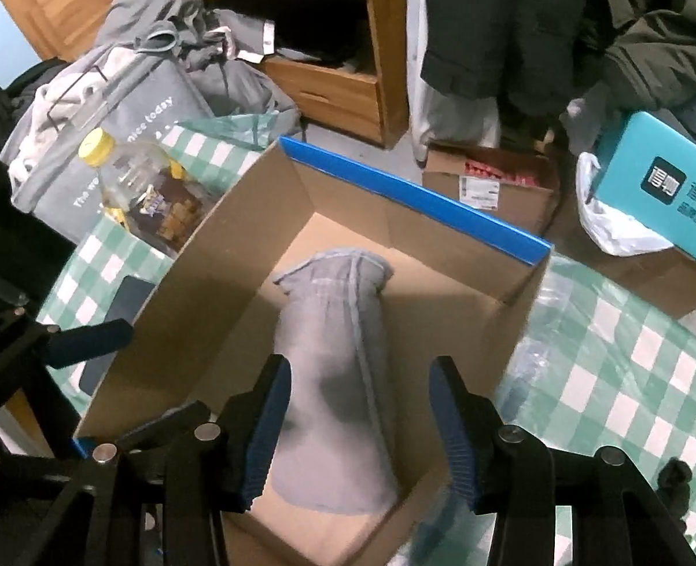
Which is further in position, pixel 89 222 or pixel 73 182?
pixel 89 222

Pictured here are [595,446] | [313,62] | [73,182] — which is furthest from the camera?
[313,62]

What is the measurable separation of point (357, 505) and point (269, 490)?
0.288 ft

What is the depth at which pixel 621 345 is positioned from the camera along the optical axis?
253 mm

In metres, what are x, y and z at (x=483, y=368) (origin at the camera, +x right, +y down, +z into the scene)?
(0.103, 0.065, 0.252)

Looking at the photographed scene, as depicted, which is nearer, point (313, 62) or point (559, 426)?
point (559, 426)

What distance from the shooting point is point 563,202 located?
0.556 meters

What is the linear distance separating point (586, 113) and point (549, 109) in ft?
0.254

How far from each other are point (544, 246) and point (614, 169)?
0.271 metres

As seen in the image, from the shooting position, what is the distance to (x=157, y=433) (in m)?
0.122

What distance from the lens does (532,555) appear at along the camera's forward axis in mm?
42

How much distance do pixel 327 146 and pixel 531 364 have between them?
0.804m

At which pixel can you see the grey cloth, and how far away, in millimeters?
[334,366], 251 millimeters

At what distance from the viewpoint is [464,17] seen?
0.338m

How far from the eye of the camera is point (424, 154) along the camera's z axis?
2.393 ft

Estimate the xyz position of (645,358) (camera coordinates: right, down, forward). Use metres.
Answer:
(0.278, 0.073, 0.243)

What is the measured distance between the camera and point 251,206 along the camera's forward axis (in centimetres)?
28.5

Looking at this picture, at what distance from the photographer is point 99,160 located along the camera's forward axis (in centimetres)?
22.5
